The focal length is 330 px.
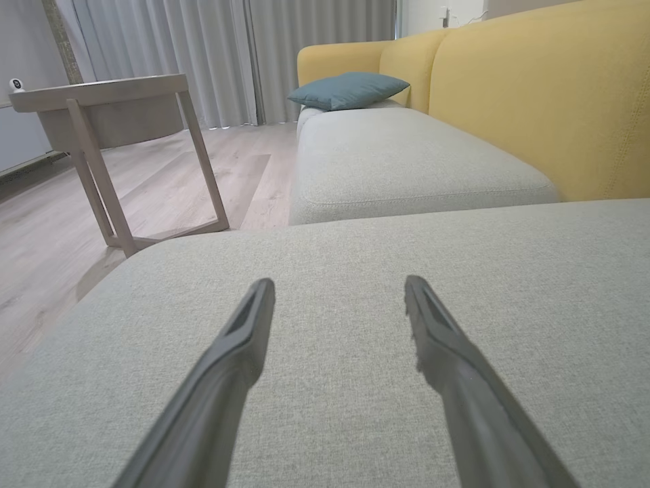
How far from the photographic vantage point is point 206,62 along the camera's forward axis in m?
3.37

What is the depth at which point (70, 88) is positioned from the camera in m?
0.78

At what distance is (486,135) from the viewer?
1.02 metres

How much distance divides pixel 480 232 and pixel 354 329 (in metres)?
0.23

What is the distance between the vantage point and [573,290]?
282 millimetres

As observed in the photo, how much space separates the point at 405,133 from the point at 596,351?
2.810ft

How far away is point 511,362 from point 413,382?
0.07m

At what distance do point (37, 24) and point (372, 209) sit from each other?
3.50 m

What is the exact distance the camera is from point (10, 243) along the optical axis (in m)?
1.42

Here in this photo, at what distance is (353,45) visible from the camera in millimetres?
2639

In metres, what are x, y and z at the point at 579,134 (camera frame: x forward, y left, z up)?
(0.643, -0.514, 0.222)

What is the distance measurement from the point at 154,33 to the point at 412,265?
155.66 inches

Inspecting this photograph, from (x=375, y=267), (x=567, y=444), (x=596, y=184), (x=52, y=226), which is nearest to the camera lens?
(x=567, y=444)

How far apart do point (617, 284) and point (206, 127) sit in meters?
3.89

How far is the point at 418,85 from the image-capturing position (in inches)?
64.74

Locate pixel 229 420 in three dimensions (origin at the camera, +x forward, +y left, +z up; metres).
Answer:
(0.067, 0.020, -0.037)

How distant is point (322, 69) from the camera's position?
103.58 inches

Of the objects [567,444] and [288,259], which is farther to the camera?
[288,259]

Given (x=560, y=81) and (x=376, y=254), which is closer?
(x=376, y=254)

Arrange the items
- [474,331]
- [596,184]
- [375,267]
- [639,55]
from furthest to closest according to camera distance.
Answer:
[596,184] > [639,55] > [375,267] > [474,331]

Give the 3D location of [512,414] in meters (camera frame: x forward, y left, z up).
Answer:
(0.058, -0.035, -0.032)

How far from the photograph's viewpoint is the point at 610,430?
18.2 cm

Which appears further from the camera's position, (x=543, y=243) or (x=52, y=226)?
(x=52, y=226)
